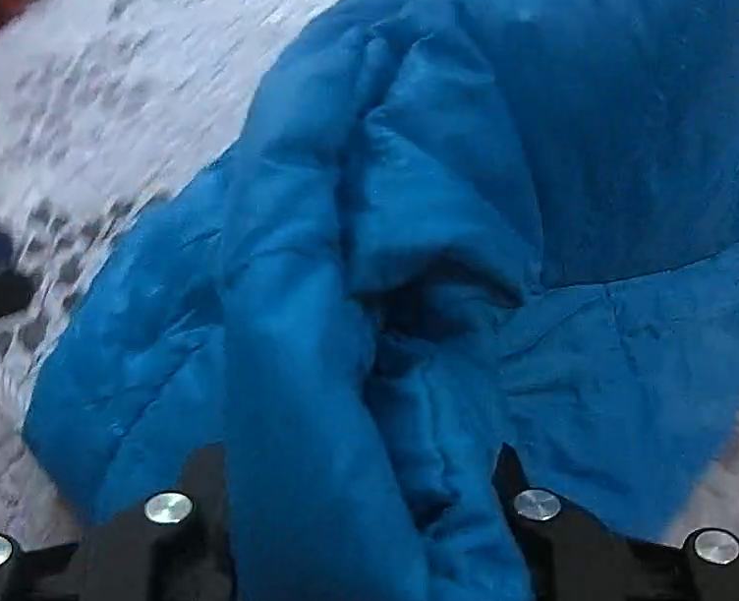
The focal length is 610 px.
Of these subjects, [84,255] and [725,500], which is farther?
[84,255]

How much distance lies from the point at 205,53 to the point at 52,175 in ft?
0.578

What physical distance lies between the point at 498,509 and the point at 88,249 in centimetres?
36.7

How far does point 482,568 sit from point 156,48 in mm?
561

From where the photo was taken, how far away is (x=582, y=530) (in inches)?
3.09

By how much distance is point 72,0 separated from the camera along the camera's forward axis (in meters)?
0.623

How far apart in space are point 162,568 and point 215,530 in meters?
0.012

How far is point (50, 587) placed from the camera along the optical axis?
0.225ft

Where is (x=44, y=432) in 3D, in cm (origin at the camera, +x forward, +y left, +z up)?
(20.5, 12.3, -5.3)

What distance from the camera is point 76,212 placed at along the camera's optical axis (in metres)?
0.401

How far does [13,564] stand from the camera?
66 millimetres

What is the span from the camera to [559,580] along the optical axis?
0.069 meters

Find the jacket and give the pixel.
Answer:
[496, 177]

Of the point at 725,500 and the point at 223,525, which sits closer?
the point at 223,525

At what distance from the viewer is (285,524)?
82mm

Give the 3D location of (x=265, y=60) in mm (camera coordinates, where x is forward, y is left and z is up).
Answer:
(474, 87, 200)

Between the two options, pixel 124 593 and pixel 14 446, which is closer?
pixel 124 593

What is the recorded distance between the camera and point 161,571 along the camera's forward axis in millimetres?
75
